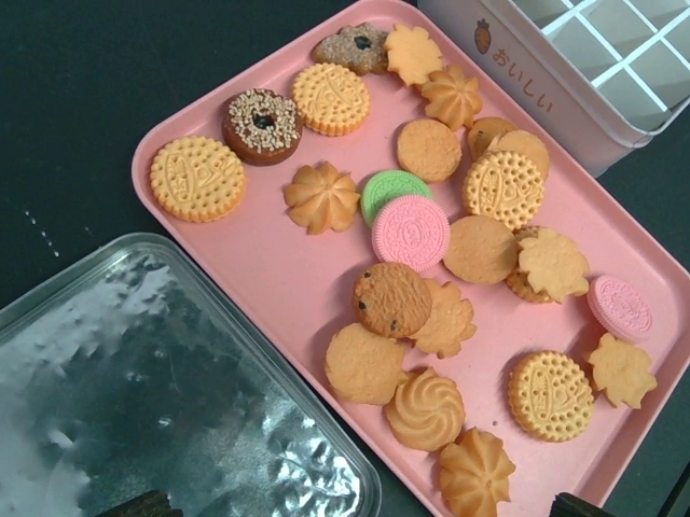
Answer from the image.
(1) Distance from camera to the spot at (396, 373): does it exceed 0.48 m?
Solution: No
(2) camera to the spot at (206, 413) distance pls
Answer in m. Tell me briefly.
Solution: Depth: 0.224 m.
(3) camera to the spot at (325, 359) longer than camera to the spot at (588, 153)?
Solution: No
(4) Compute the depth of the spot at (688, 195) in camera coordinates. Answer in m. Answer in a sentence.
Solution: I'd say 0.328 m.
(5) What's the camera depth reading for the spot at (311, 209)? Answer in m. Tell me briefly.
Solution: Approximately 0.258 m.
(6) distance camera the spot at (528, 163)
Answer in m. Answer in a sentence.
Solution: Its depth is about 0.267 m.
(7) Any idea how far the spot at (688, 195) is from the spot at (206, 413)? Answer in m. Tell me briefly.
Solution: Somewhere around 0.351 m.
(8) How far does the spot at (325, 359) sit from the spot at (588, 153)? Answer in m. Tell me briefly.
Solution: Around 0.210 m.
